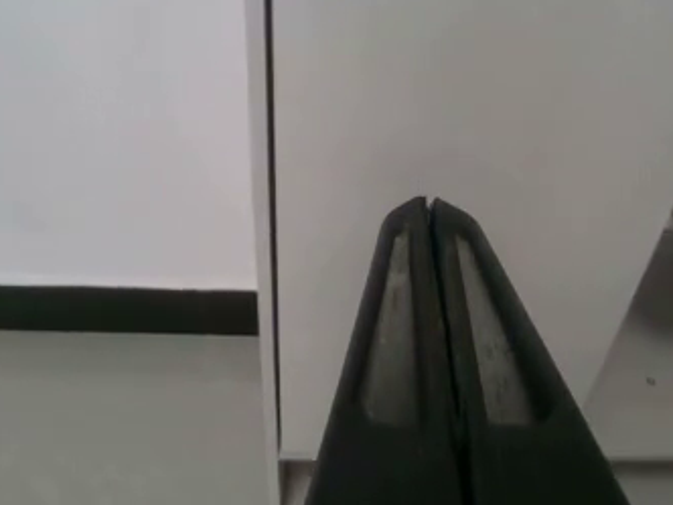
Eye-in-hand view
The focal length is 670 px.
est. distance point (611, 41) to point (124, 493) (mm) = 401
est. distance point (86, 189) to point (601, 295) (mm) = 342
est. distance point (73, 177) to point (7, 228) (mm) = 71
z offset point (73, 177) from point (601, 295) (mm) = 171
